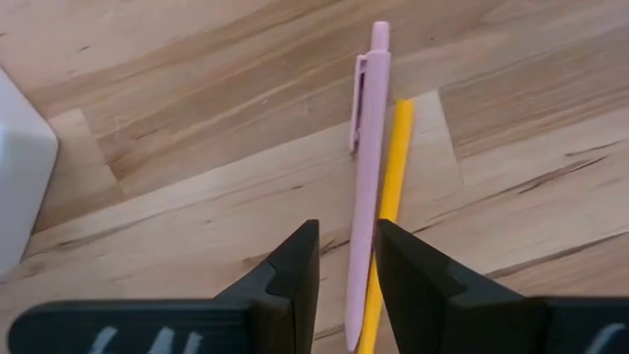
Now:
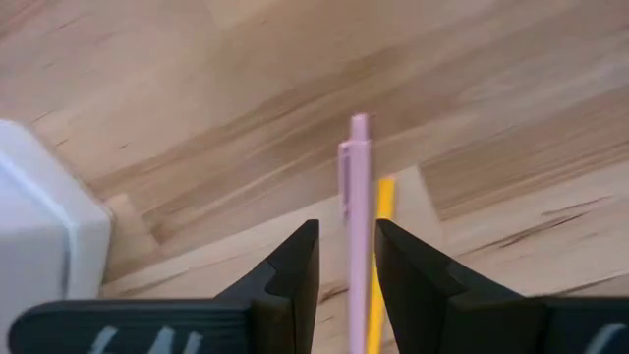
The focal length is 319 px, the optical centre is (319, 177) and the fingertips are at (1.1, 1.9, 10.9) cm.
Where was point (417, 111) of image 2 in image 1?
[442, 27]
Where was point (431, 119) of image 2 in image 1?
[457, 37]
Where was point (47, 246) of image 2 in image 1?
out of view
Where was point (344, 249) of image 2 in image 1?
[350, 190]
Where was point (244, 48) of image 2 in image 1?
out of view
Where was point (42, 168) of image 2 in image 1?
out of view
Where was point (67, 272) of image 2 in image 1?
out of view
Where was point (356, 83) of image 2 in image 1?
out of view
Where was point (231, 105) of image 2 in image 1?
[229, 5]
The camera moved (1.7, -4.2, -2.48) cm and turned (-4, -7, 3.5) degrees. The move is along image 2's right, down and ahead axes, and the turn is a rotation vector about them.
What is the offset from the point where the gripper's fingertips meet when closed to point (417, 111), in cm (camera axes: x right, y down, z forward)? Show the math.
Match in image 1: (442, 27)
Lens distortion: small
Corrected for the turn = (442, 27) rotated by (4, 7, -3.5) degrees = (484, -20)
Shift in y = -20 - 111 = -131 px
Pixels from centre = -20 - 177 = -197 px
Depth = (focal length * move down - pixels from centre * move ahead) / shift = (319 * (-4.2) - (-197) * (-2.48)) / (-131) = (-1339.8 - 488.56) / (-131) = -1828.36 / (-131) = 14.0 cm
Right of the camera = (x - centre x) * depth / focal length = (417 - 319) * 14.0 / 319 = 4.3 cm
Down from the camera = (y - centre y) * depth / focal length = (111 - 177) * 14.0 / 319 = -2.9 cm
From the fingertips = (right, down, depth) - fingertips = (4.3, -2.9, 14.0) - (1.1, 1.9, 10.9) = (3.2, -4.8, 3.1) cm
Is that point where the fingertips would close? no
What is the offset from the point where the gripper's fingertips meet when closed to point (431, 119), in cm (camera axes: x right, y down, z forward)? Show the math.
Match in image 1: (457, 37)
Lens distortion: small
Corrected for the turn = (457, 37) rotated by (4, 7, -3.5) degrees = (502, -11)
Shift in y = -11 - 119 = -130 px
Pixels from centre = -11 - 177 = -188 px
Depth = (focal length * move down - pixels from centre * move ahead) / shift = (319 * (-4.2) - (-188) * (-2.48)) / (-130) = (-1339.8 - 466.24) / (-130) = -1806.04 / (-130) = 13.9 cm
Right of the camera = (x - centre x) * depth / focal length = (431 - 319) * 13.9 / 319 = 4.9 cm
Down from the camera = (y - centre y) * depth / focal length = (119 - 177) * 13.9 / 319 = -2.5 cm
From the fingertips = (right, down, depth) - fingertips = (4.9, -2.5, 13.9) - (1.1, 1.9, 10.9) = (3.8, -4.4, 3.0) cm
Is that point where the fingertips would close? no
